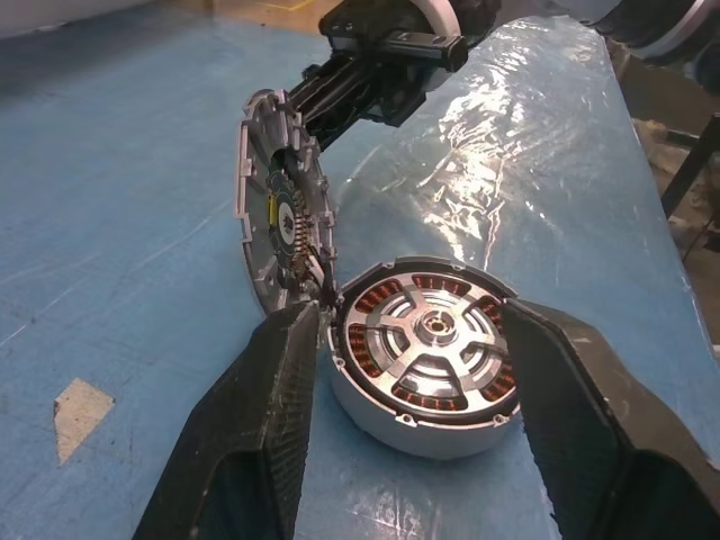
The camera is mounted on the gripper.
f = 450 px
farther item, the surface at <452, 338> vs the surface at <5, 232>: the surface at <5, 232>
farther item, the surface at <14, 498> vs the surface at <465, 191>: the surface at <465, 191>
farther item, the surface at <47, 267> vs the spoked rotor at <433, 345>: the surface at <47, 267>
farther item, the surface at <621, 476> vs the surface at <28, 439>: the surface at <28, 439>
